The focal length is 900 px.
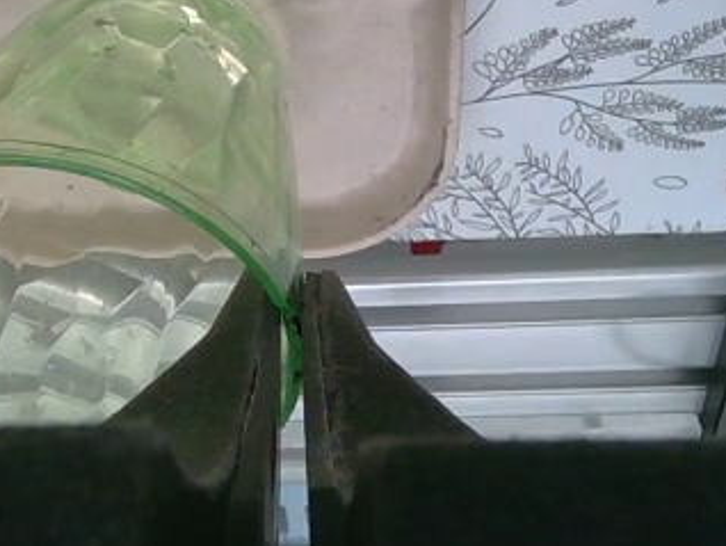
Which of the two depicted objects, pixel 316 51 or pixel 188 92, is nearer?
pixel 188 92

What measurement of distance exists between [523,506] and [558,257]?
212 millimetres

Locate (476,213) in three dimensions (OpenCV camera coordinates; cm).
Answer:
(2.8, -1.5, 22.8)

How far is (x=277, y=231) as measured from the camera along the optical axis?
0.14m

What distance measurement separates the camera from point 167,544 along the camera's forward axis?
4.0 cm

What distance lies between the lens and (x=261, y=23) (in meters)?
0.19

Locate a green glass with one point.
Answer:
[87,177]

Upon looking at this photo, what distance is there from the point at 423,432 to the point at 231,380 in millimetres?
22

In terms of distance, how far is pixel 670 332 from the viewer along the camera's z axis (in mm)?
260

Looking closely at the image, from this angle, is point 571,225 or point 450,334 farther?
point 450,334

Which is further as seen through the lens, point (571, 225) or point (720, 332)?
point (720, 332)

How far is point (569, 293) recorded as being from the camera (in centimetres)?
25.0

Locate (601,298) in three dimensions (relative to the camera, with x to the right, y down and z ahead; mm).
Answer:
(65, 6, 251)

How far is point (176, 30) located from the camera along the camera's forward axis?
158 mm

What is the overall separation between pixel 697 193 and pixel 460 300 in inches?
2.66

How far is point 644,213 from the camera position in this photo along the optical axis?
22.9 cm

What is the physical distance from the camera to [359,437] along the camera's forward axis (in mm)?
81

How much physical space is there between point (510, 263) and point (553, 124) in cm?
4.6
